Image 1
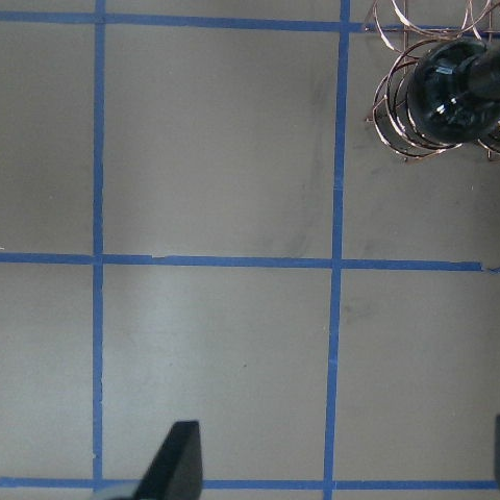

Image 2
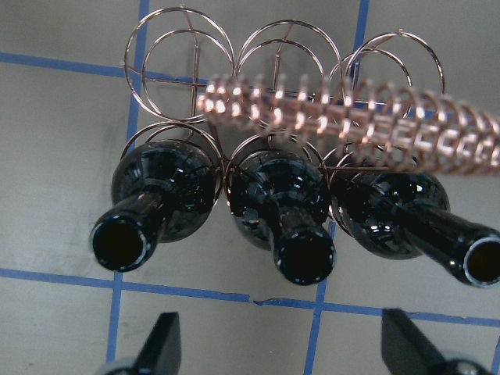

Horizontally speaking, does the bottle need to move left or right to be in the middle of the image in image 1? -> left
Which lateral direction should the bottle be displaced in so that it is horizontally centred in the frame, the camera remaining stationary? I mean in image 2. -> right
